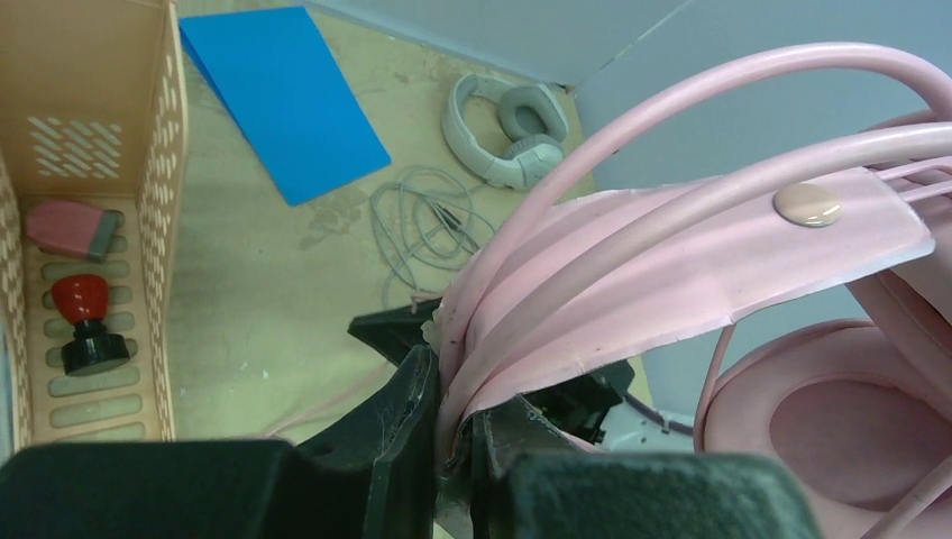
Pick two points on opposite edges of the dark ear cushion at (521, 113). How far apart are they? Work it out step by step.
True size: about 10.1 cm
Opposite edges: (497, 113), (559, 114)
Apparent size = sqrt((559 - 497)^2 + (114 - 113)^2) = 62 px
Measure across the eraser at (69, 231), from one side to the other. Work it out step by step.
True size: about 4.5 cm
Opposite edges: (64, 255), (77, 203)
Apparent size = sqrt((77 - 64)^2 + (255 - 203)^2) = 54 px
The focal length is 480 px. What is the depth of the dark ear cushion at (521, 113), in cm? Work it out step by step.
Depth = focal length * true size / apparent size = 480 * 10.1 / 62 = 78.2 cm
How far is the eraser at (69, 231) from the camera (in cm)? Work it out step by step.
Depth = focal length * true size / apparent size = 480 * 4.5 / 54 = 40.0 cm
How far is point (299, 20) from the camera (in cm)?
59.7
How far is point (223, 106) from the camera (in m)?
0.525
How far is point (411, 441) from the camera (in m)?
0.080
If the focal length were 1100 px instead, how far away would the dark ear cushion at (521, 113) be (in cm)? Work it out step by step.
Depth = focal length * true size / apparent size = 1100 * 10.1 / 62 = 179.2 cm
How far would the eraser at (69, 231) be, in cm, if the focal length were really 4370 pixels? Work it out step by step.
Depth = focal length * true size / apparent size = 4370 * 4.5 / 54 = 364.2 cm
